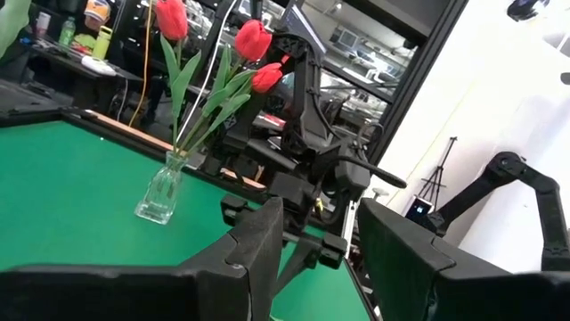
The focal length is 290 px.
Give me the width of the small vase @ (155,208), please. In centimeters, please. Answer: 4.6
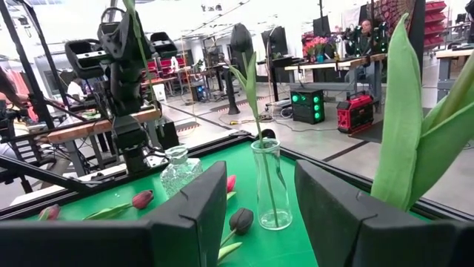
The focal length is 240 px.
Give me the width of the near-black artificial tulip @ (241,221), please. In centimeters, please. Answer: 3.2
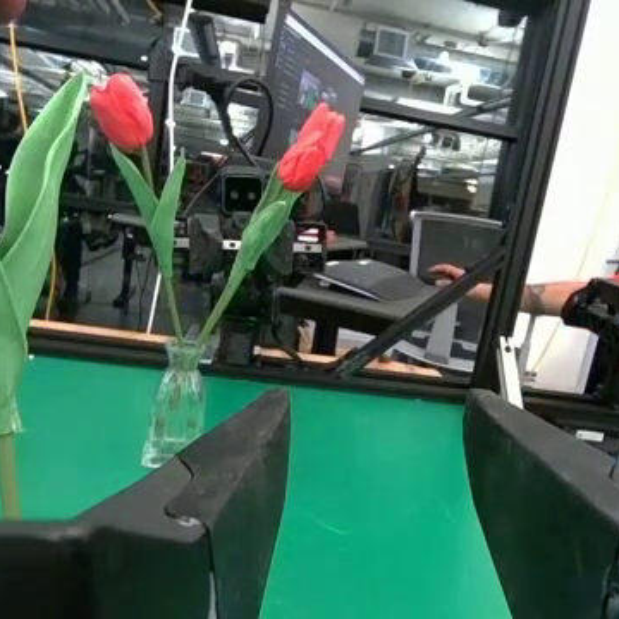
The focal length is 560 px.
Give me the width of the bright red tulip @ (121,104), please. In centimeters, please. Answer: 3.6
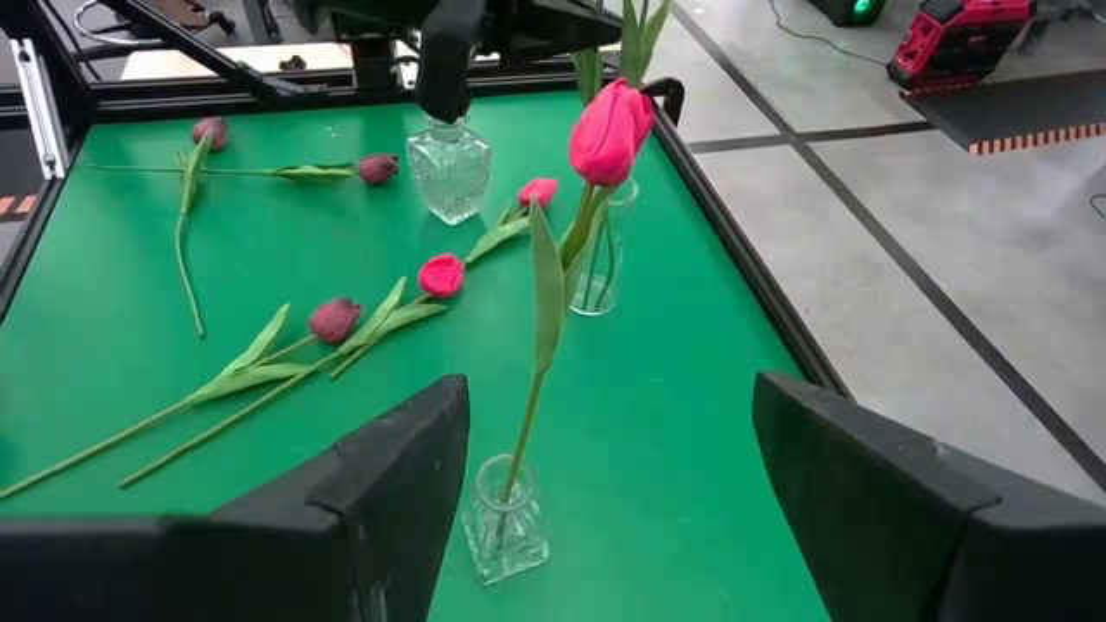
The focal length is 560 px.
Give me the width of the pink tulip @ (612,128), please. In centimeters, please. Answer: 2.9
